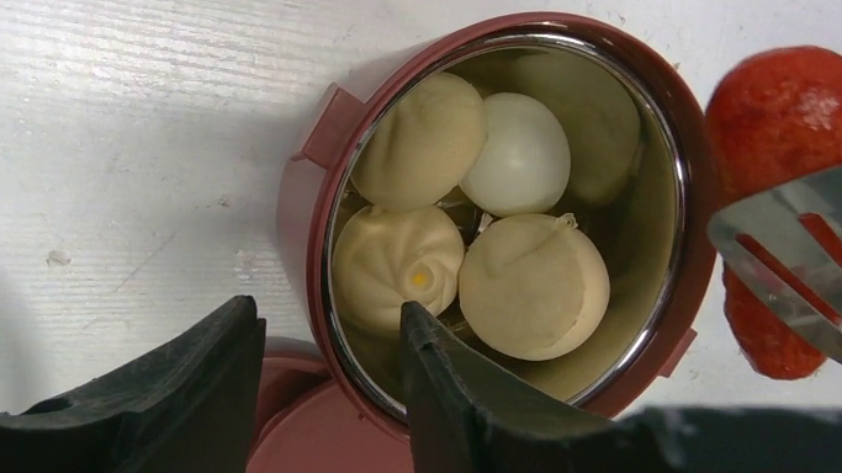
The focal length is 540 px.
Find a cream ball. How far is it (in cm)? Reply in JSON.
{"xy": [419, 154], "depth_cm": 18.7}
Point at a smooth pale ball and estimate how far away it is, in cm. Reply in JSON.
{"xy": [531, 278], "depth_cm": 20.4}
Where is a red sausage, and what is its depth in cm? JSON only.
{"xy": [785, 117], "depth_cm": 10.5}
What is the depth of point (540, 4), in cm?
24.7
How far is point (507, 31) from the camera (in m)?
0.149
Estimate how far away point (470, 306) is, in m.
0.224
